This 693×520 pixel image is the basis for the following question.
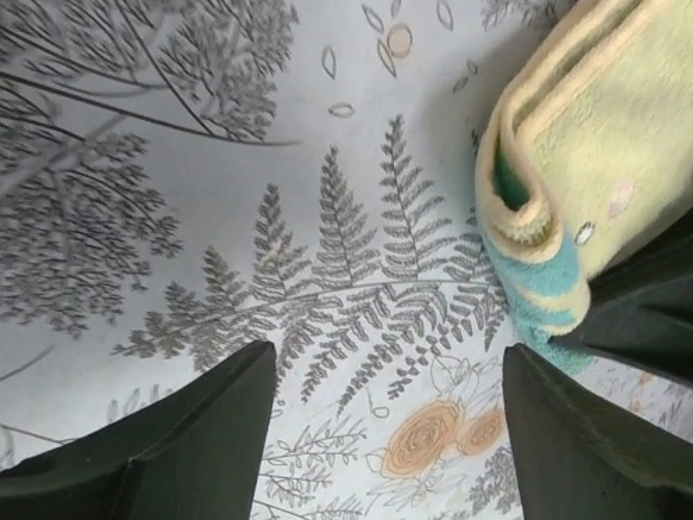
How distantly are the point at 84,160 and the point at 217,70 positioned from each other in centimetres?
3.2

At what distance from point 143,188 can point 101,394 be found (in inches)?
2.15

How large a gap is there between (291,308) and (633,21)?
0.125m

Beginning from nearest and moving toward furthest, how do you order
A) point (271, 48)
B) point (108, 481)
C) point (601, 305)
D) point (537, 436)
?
1. point (108, 481)
2. point (537, 436)
3. point (271, 48)
4. point (601, 305)

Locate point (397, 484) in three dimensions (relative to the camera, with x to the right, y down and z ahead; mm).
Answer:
(22, 94, 249)

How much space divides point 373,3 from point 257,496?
157mm

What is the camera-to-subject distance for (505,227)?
0.165 metres

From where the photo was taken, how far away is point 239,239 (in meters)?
0.149

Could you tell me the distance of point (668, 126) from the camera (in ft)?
0.646

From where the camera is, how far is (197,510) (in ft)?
0.309

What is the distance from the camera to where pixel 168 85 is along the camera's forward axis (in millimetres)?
123

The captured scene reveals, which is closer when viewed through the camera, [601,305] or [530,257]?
[530,257]

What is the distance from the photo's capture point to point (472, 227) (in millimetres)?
193

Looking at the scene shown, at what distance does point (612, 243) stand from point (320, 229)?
121mm

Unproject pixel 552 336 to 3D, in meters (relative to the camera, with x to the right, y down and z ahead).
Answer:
(0.080, 0.029, 0.225)

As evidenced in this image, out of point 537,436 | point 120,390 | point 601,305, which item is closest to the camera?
point 537,436

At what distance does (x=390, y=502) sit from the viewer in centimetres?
25.3

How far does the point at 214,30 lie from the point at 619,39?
0.365 feet

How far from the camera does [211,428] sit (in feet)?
0.328

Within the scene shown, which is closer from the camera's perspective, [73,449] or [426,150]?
[73,449]

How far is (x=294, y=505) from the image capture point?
0.217 meters

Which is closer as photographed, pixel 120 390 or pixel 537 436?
pixel 537 436

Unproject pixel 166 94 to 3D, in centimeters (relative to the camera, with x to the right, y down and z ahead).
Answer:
(-3.5, -3.3, 12.3)
